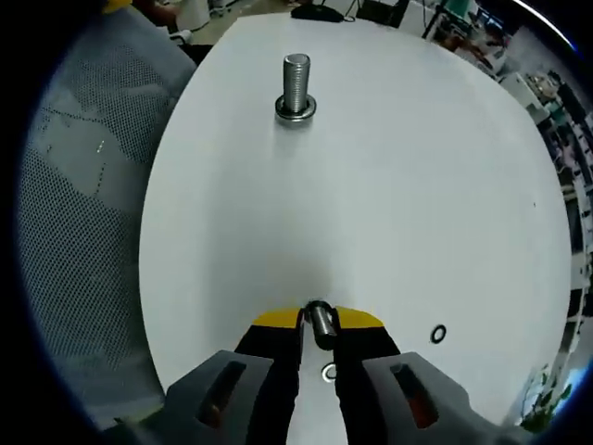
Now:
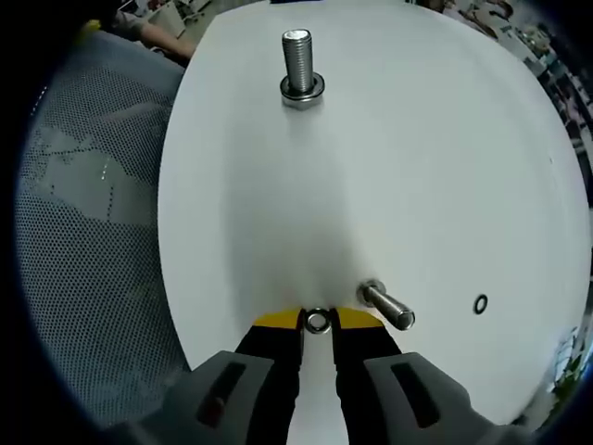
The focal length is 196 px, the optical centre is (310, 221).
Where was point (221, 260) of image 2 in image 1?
[195, 256]
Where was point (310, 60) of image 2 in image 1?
[306, 85]
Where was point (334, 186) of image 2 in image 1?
[307, 204]
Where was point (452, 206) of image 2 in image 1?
[420, 236]
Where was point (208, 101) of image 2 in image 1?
[210, 104]
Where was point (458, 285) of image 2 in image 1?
[418, 312]
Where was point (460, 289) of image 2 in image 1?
[420, 316]
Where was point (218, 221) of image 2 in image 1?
[197, 219]
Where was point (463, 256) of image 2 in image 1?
[426, 285]
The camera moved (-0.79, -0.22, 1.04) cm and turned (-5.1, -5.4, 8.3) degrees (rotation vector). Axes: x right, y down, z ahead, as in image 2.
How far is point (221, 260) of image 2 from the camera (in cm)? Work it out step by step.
In image 1: (195, 256)
Lens distortion: too large to triangulate
Depth ~ 13.2 cm
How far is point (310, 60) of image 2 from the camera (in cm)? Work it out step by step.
In image 1: (306, 85)
Lens distortion: too large to triangulate
Depth ~ 10.6 cm
